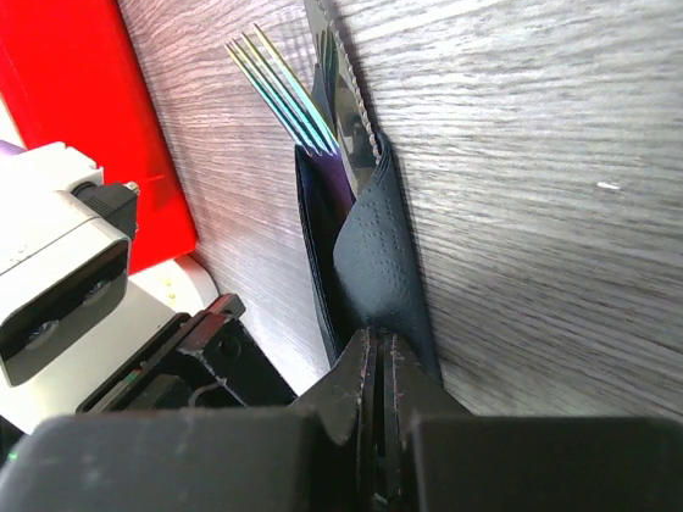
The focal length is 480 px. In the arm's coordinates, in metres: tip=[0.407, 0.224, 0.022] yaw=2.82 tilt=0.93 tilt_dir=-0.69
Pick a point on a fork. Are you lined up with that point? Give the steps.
Fork: pixel (288, 101)
Where the gripper would land, going straight down: (388, 342)
Error right in the picture ≈ -0.063 m
Error up in the picture ≈ 0.061 m
Picture right, in the arm's axes = (cos(yaw), sin(yaw)) = (cos(2.82), sin(2.82)) = (-0.949, 0.316)
Picture up, in the arm's axes = (-sin(yaw), cos(yaw)) = (-0.316, -0.949)
Move = error right × picture right + error up × picture up = -0.063 × (-0.949, 0.316) + 0.061 × (-0.316, -0.949) = (0.041, -0.078) m
Goal = tip + move = (0.407, 0.224) + (0.041, -0.078) = (0.448, 0.146) m
Length of the move = √(0.041² + (-0.078)²) = 0.088 m
Lined up (within 0.02 m)? 0.088 ≥ 0.02, so no
